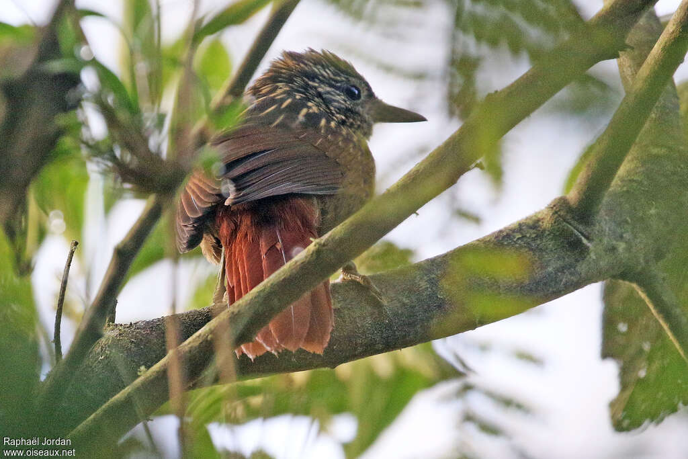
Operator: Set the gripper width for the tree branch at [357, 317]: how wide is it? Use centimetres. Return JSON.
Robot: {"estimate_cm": 2.7}
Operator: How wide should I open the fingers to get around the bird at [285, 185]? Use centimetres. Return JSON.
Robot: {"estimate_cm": 7.0}
